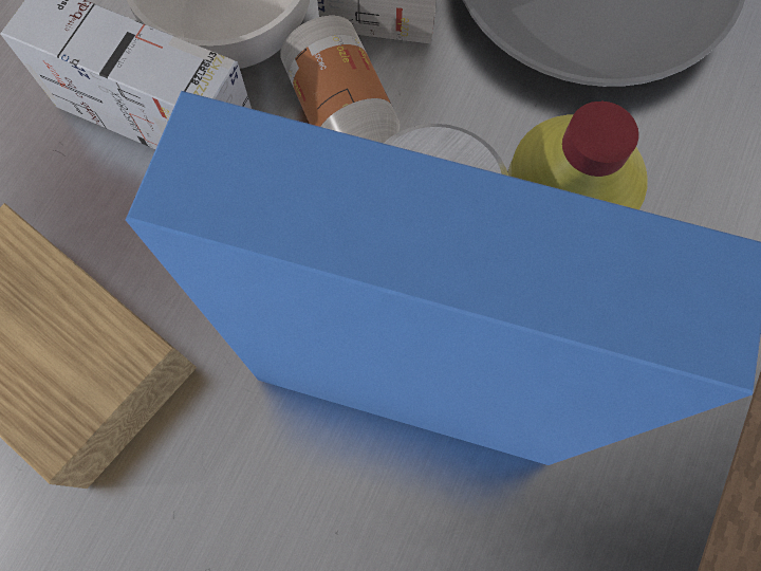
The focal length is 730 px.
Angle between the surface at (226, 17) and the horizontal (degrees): 0
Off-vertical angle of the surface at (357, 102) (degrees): 85
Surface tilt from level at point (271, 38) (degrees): 86
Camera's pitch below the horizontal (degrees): 72
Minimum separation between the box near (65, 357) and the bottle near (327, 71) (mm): 134
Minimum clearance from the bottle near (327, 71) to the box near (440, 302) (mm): 75
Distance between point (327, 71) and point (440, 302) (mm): 271
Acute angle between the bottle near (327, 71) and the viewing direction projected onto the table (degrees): 23
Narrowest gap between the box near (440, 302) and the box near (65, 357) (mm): 36
